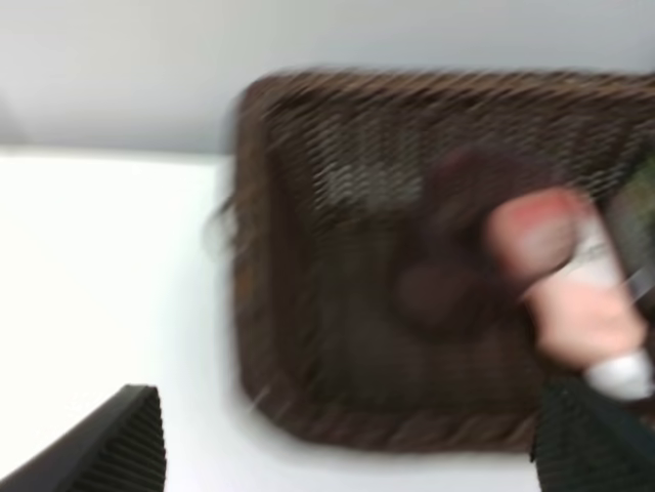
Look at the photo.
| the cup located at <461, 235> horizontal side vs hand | right |
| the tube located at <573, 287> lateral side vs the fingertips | right |
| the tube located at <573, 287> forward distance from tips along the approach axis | 19.1 cm |
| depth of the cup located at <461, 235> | 37.0 cm |
